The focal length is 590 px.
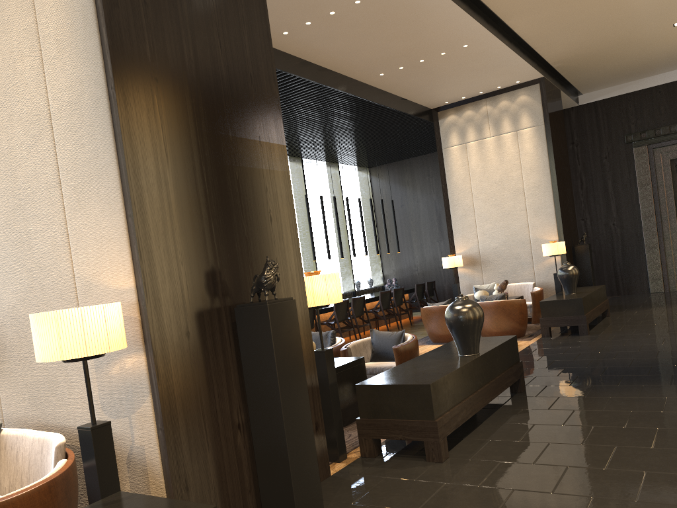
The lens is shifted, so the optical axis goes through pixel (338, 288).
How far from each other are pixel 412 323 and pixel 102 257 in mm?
10199

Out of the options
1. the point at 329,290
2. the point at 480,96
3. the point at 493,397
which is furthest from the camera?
the point at 480,96

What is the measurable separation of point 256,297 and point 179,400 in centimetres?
79

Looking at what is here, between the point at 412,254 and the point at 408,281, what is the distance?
72 centimetres

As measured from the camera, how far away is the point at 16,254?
336 cm

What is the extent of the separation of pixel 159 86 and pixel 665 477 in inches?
131

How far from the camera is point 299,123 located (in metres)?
10.1

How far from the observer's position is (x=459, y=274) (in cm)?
1131

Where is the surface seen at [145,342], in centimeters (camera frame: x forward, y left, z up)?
(282, 93, -26)

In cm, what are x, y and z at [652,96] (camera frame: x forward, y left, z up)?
(1187, -636, 389)

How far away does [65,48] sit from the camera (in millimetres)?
2933

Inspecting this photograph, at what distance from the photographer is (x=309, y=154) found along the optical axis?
1282 centimetres

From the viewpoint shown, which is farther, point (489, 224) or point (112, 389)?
point (489, 224)

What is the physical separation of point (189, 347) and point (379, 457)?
1.76m

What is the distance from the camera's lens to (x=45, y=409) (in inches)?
132

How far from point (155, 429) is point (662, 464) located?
9.08 ft

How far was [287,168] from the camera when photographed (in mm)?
3768

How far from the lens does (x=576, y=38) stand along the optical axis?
904 centimetres

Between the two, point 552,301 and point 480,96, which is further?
point 480,96

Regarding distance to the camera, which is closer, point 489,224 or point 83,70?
point 83,70

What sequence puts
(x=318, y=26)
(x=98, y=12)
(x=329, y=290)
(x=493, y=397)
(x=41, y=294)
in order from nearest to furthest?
(x=98, y=12) < (x=41, y=294) < (x=329, y=290) < (x=493, y=397) < (x=318, y=26)

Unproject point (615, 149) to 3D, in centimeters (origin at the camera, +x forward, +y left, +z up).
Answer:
(1234, -583, 294)

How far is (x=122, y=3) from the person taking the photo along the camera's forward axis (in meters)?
2.80
